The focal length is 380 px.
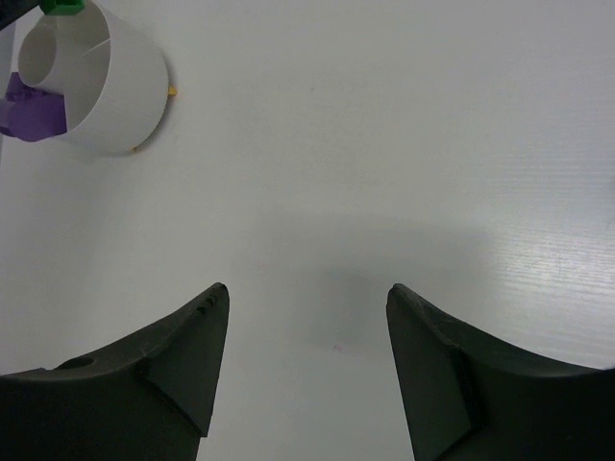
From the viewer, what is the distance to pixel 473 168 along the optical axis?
1.015ft

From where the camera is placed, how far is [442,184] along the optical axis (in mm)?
318

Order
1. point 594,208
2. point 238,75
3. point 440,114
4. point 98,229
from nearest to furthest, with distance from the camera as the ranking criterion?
point 594,208 < point 440,114 < point 238,75 < point 98,229

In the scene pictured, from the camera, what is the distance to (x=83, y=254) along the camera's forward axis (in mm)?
489

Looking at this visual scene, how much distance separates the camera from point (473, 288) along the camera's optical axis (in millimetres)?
304

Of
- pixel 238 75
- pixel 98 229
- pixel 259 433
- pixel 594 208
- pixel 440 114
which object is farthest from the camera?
pixel 98 229

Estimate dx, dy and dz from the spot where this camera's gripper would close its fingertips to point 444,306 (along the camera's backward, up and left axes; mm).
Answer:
(-163, -38, -111)

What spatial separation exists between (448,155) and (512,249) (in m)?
0.092

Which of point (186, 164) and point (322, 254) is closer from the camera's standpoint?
point (322, 254)

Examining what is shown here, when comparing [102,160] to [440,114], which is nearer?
[440,114]

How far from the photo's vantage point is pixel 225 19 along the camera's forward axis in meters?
0.422

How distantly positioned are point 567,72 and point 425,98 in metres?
0.106

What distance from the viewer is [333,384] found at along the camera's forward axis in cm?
34.5

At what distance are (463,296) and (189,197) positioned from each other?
301mm

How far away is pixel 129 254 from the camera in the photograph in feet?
1.496

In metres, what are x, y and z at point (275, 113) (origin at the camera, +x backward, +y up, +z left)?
(-0.387, 0.122, 0.038)

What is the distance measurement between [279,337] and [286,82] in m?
0.257

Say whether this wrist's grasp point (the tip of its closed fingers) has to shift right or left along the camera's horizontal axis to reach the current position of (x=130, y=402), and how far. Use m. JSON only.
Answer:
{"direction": "left", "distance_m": 0.031}

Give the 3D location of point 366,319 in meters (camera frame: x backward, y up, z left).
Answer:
(-0.337, -0.077, -0.048)

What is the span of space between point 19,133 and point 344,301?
1.139 feet

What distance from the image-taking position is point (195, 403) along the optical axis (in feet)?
0.342

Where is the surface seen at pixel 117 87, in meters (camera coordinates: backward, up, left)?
(-0.366, 0.142, 0.190)

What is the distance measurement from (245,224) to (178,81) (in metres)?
0.199

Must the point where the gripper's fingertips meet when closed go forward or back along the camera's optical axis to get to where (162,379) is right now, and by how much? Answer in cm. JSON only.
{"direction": "back", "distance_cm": 6.7}

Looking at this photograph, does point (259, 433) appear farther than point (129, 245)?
No

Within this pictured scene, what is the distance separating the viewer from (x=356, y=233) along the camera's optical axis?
1.133ft

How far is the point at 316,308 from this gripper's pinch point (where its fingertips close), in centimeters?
21.3
